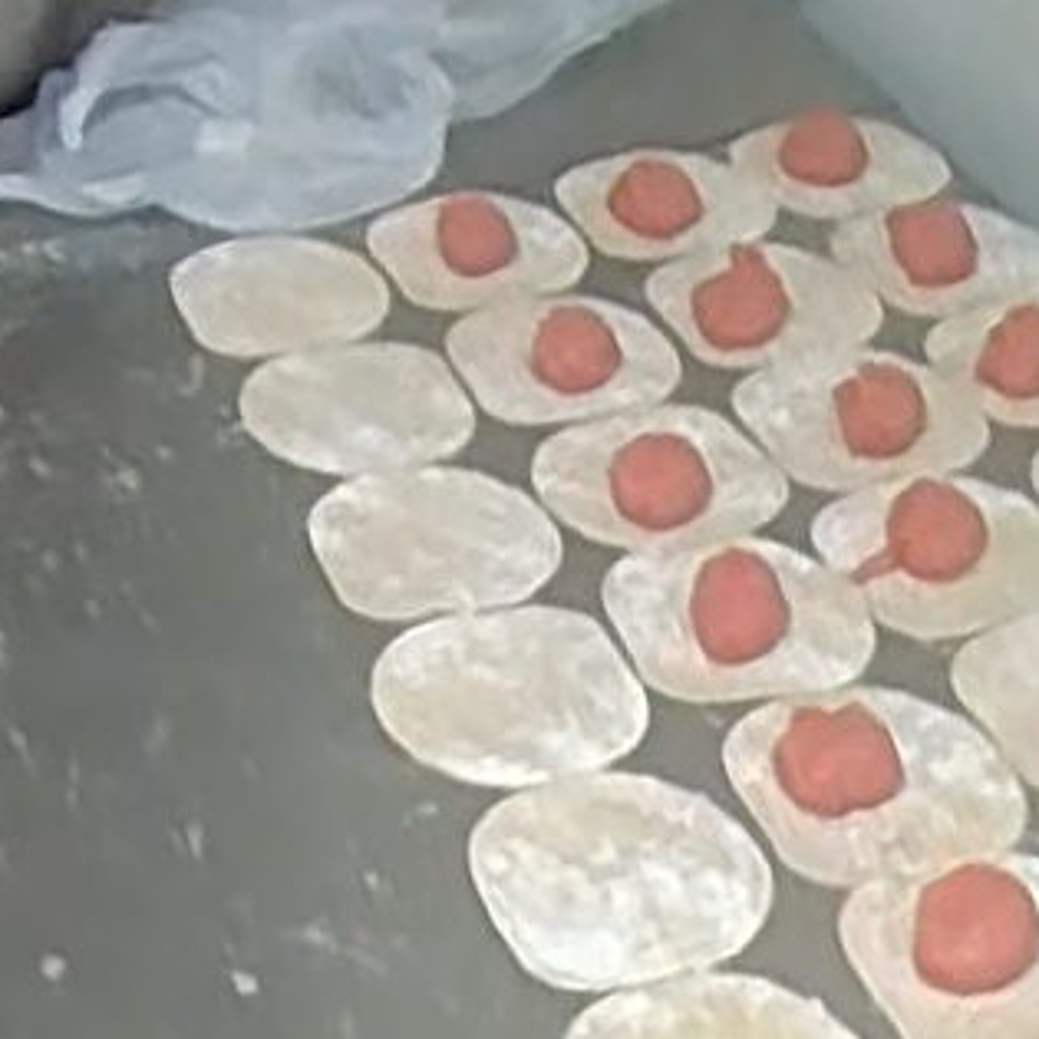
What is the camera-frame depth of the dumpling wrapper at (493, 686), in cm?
72.5
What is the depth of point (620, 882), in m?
0.657
